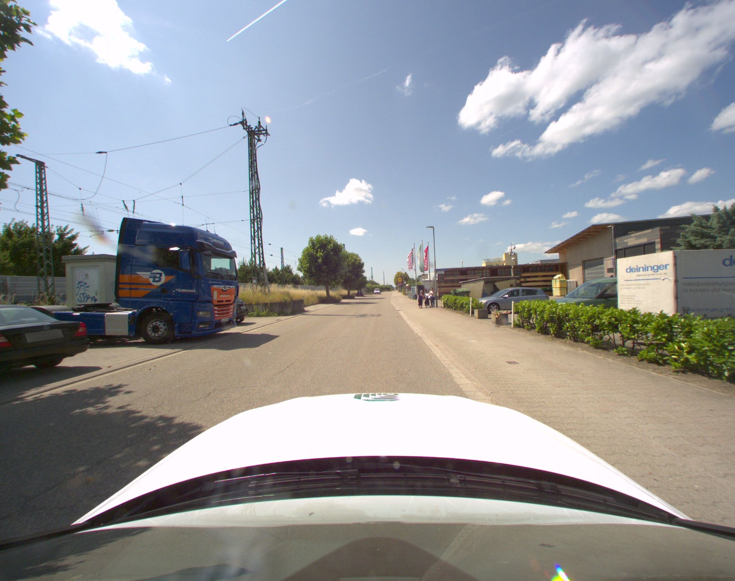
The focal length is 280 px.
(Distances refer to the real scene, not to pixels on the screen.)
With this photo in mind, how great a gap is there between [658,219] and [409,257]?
31210 millimetres

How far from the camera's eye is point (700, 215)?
12.7 metres

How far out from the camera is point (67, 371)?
18.2 feet

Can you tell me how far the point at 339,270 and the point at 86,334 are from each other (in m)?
31.0

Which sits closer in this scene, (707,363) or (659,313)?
(707,363)

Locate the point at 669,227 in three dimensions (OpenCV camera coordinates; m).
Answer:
(30.50, -6.20, 28.29)

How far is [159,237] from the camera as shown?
8481 millimetres

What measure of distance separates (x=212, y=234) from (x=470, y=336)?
9.28 m

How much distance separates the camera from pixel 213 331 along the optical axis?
8.98m

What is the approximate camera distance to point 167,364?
5989 millimetres

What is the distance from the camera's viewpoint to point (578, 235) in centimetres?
4050

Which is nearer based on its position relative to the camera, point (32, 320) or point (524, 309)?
point (32, 320)

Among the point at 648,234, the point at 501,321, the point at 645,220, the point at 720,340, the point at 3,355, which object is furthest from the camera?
the point at 645,220

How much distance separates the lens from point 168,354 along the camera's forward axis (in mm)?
7097

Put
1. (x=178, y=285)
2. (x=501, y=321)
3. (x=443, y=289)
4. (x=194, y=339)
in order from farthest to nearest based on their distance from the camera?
(x=443, y=289), (x=501, y=321), (x=194, y=339), (x=178, y=285)

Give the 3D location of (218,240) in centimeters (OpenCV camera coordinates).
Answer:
(-550, -171, 981)

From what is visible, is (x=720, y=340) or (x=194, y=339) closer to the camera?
(x=720, y=340)

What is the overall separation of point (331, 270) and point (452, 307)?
65.6 feet

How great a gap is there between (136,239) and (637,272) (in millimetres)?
13742

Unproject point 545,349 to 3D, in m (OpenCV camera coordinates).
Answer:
(4.05, 1.39, 6.44)

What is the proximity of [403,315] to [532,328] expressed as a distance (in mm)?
8809

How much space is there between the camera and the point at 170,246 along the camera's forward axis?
856 cm

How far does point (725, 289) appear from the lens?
5.67 meters
